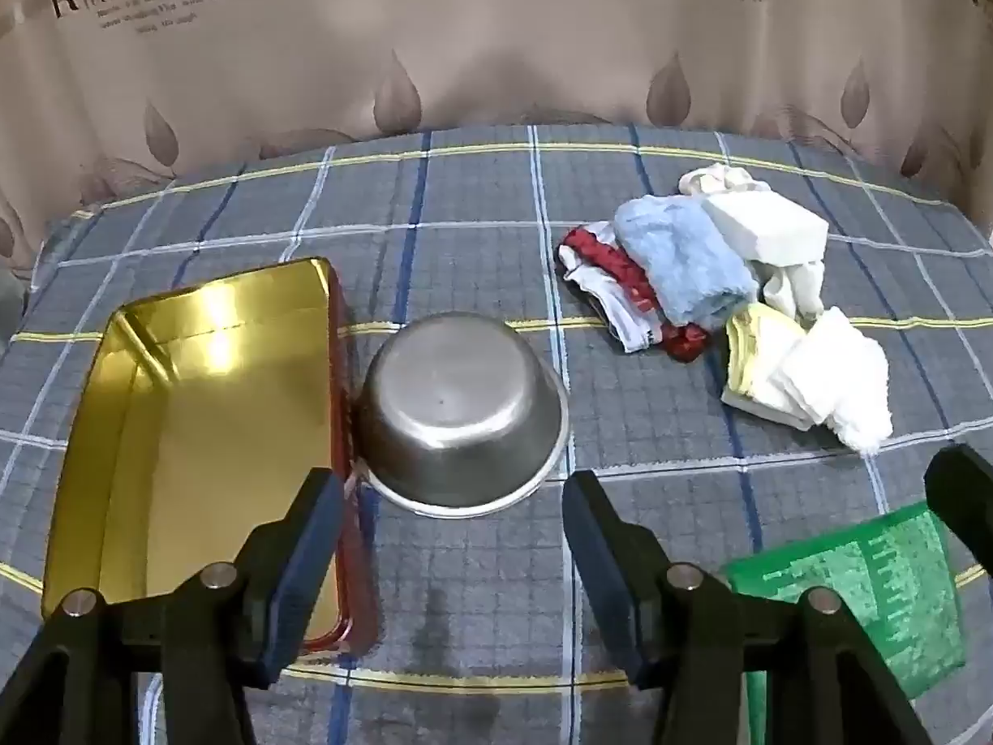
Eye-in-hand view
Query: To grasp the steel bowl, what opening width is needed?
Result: 0.118 meters
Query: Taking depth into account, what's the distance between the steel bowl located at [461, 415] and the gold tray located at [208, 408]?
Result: 0.175 meters
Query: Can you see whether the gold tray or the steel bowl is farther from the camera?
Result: the gold tray
